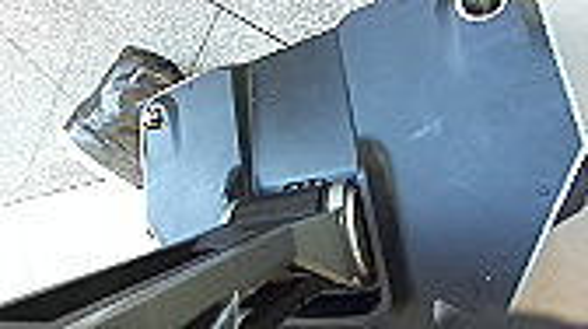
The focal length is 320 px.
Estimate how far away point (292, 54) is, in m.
0.546
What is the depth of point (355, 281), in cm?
34.8
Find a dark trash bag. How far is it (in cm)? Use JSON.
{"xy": [99, 127], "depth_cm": 72.5}
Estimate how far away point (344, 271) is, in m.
0.329
